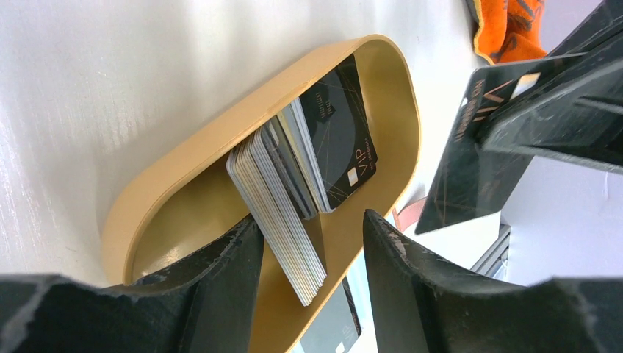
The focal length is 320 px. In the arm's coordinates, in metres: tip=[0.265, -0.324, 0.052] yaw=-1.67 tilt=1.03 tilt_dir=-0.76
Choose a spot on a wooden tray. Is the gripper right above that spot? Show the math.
Wooden tray: at (178, 206)
Spot straight below the gripper: (258, 203)
Gap right in the picture ≈ -0.046 m
Gap up in the picture ≈ 0.006 m
Picture right, in the arm's axes = (cos(yaw), sin(yaw)) = (cos(-1.67), sin(-1.67)) = (-0.099, -0.995)
Picture up, in the arm's axes = (-sin(yaw), cos(yaw)) = (0.995, -0.099)
Move = gap right × picture right + gap up × picture up = -0.046 × (-0.099, -0.995) + 0.006 × (0.995, -0.099) = (0.011, 0.045) m
Goal = tip + move = (0.265, -0.324) + (0.011, 0.045) = (0.276, -0.279) m
Length of the move = √(0.011² + 0.045²) = 0.046 m
Lined up (within 0.02 m)? 0.046 ≥ 0.02, so no
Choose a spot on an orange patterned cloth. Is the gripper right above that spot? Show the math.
Orange patterned cloth: at (507, 42)
Spot straight below the gripper: (258, 203)
Gap right in the picture ≈ 0.381 m
Gap up in the picture ≈ 0.152 m
Picture right, in the arm's axes = (cos(yaw), sin(yaw)) = (cos(-1.67), sin(-1.67)) = (-0.099, -0.995)
Picture up, in the arm's axes = (-sin(yaw), cos(yaw)) = (0.995, -0.099)
Move = gap right × picture right + gap up × picture up = 0.381 × (-0.099, -0.995) + 0.152 × (0.995, -0.099) = (0.114, -0.394) m
Goal = tip + move = (0.265, -0.324) + (0.114, -0.394) = (0.379, -0.718) m
Length of the move = √(0.114² + (-0.394)²) = 0.410 m
Lined up (within 0.02 m)? 0.410 ≥ 0.02, so no
